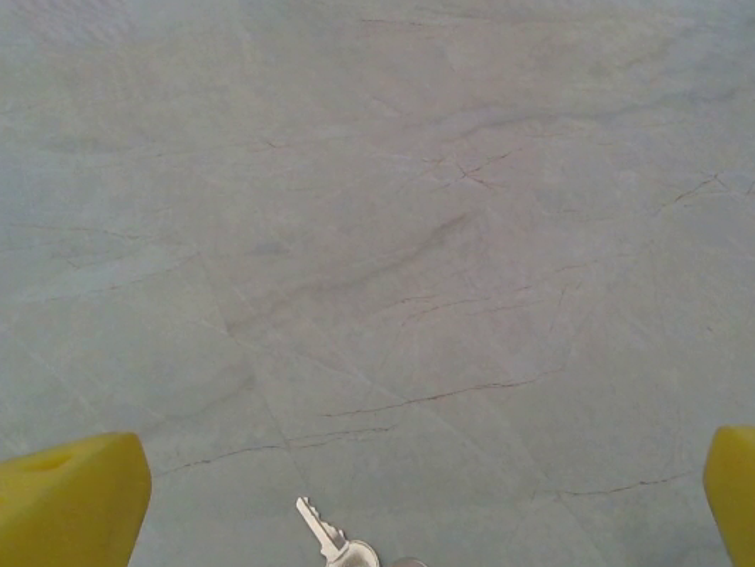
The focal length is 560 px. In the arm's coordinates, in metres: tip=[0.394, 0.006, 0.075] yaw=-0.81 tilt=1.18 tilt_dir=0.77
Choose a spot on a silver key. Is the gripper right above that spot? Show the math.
Silver key: pixel (324, 535)
Where the gripper would land: (433, 553)
Offset right in the picture ~ -0.029 m
Offset up in the picture ~ 0.004 m
Picture right, in the arm's axes = (cos(yaw), sin(yaw)) = (cos(-0.81), sin(-0.81)) = (0.689, -0.724)
Picture up, in the arm's axes = (-sin(yaw), cos(yaw)) = (0.724, 0.689)
Move = offset right * picture right + offset up * picture up = -0.029 * (0.689, -0.724) + 0.004 * (0.724, 0.689) = (-0.017, 0.024) m
Target = tip + move = (0.394, 0.006) + (-0.017, 0.024) = (0.377, 0.030) m
Length of the move = sqrt((-0.017)**2 + 0.024**2) = 0.029 m
Lined up (within 0.02 m)? 0.029 >= 0.02, so no
